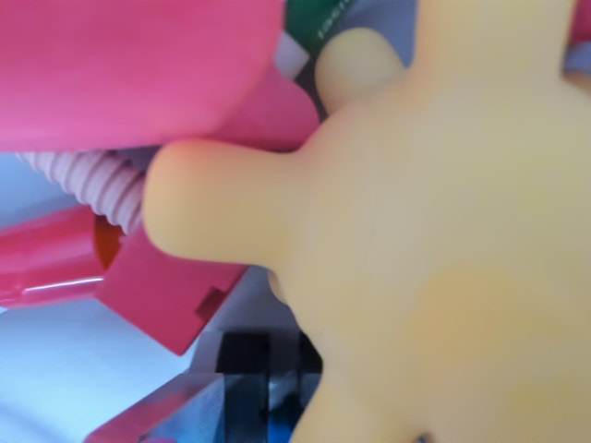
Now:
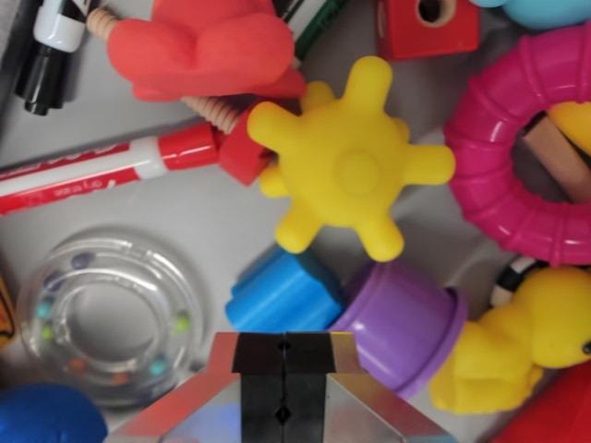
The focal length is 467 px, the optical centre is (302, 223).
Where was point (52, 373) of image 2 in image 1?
out of view
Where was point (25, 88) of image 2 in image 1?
out of view
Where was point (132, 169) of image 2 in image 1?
out of view
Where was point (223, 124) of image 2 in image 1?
[118, 213]
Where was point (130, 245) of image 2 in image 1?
out of view
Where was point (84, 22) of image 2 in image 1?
out of view
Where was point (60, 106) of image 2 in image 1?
out of view
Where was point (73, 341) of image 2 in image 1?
out of view
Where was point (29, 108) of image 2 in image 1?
out of view
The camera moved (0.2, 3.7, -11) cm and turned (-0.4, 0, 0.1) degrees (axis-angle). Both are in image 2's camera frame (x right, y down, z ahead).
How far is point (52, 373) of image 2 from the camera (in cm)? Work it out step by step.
Same point in image 1: out of view, so can't triangulate
Depth ≈ 23.0 cm
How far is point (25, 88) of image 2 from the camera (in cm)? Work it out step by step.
Same point in image 1: out of view, so can't triangulate
Depth ≈ 18.7 cm
